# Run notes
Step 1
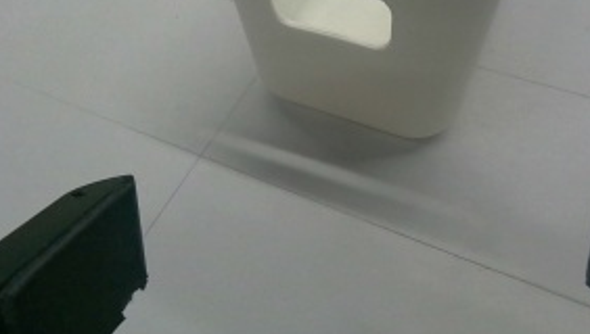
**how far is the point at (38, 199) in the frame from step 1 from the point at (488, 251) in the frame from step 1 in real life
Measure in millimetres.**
The real-world distance between the point at (488, 251) in the frame from step 1 and the point at (38, 199) in the frame from step 1 is approximately 182 mm.

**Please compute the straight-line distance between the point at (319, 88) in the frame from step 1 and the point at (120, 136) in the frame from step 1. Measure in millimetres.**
The vector from the point at (319, 88) in the frame from step 1 to the point at (120, 136) in the frame from step 1 has a length of 94 mm.

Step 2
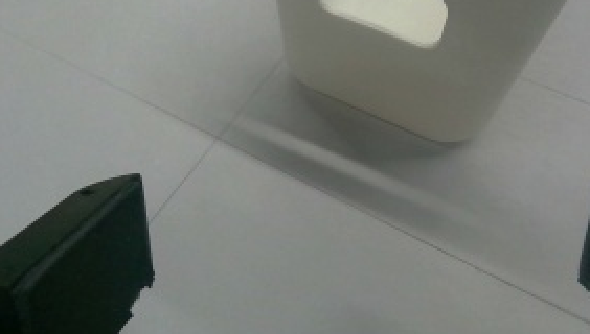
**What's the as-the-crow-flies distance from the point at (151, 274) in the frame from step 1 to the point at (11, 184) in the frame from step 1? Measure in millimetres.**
The point at (151, 274) in the frame from step 1 and the point at (11, 184) in the frame from step 1 are 82 mm apart.

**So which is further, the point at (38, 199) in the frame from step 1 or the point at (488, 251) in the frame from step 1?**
Between the point at (38, 199) in the frame from step 1 and the point at (488, 251) in the frame from step 1, the greater distance from the camera belongs to the point at (38, 199) in the frame from step 1.

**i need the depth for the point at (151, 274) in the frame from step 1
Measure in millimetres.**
The camera is separated from the point at (151, 274) in the frame from step 1 by 172 mm.

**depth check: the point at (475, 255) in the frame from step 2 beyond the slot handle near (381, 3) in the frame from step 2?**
no

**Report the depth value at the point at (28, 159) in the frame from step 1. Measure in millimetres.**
The point at (28, 159) in the frame from step 1 lies at roughly 208 mm from the camera.

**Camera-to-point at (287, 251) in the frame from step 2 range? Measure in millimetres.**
The depth of the point at (287, 251) in the frame from step 2 is 164 mm.

